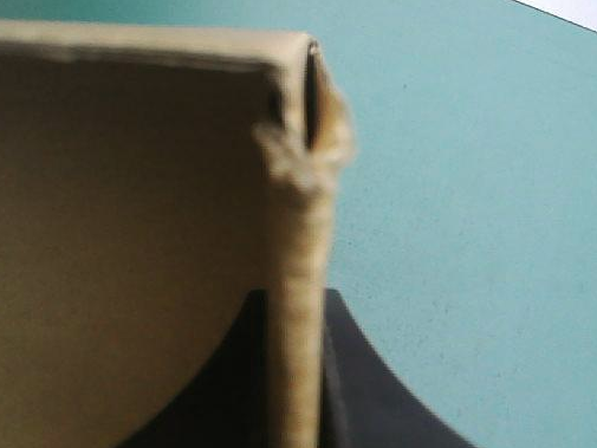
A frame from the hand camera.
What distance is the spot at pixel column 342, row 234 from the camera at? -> Around 46.4 cm
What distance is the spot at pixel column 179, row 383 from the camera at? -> Around 15.7 cm
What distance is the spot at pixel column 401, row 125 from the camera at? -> Around 50.2 cm
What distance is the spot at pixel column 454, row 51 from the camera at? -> Around 53.4 cm
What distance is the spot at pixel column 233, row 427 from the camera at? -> Around 7.4 cm
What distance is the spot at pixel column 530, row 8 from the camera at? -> Around 56.5 cm
